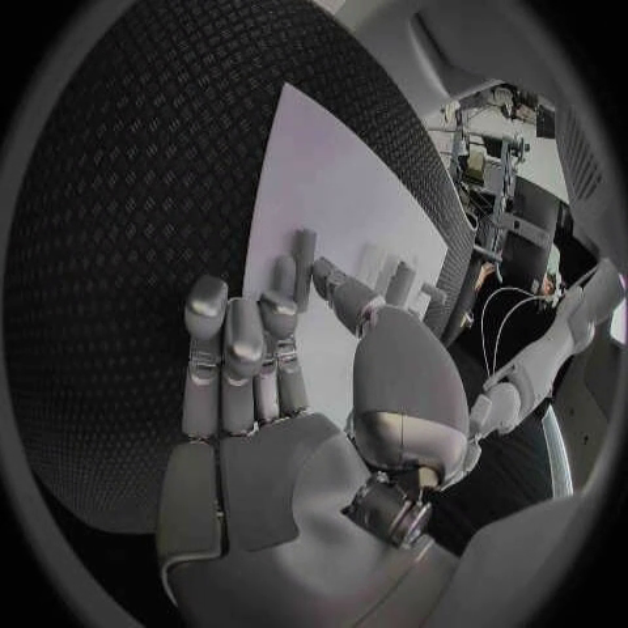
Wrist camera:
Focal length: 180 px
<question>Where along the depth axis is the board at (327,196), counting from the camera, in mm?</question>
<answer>About 124 millimeters.</answer>
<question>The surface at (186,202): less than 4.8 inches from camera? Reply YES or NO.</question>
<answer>YES.</answer>
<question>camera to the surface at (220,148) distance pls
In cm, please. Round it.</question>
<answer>About 8 centimeters.</answer>
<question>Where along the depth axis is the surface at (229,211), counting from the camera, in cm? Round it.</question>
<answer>About 10 centimeters.</answer>
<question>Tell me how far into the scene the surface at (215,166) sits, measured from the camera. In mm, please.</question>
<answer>About 82 millimeters.</answer>
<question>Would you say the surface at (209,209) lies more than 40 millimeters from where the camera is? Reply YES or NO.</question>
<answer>YES.</answer>
